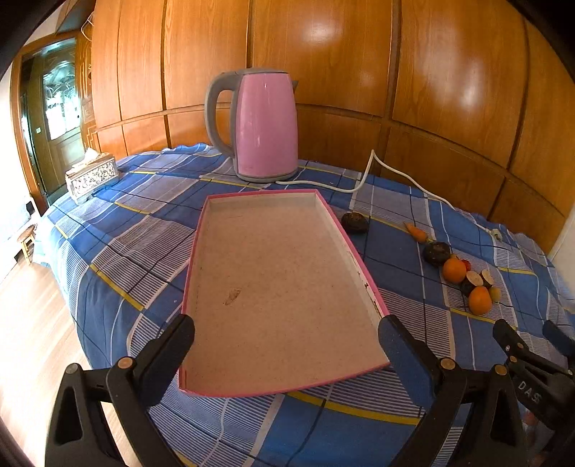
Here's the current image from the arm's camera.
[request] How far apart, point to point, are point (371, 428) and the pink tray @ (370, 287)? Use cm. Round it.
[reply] 14 cm.
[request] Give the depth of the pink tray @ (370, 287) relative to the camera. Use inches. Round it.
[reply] 8 in.
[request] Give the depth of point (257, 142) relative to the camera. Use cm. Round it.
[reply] 39 cm.
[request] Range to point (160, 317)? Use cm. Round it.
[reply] 20 cm.
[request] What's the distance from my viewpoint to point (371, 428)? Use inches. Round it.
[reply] 5 in.
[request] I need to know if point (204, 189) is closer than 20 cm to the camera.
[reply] No.
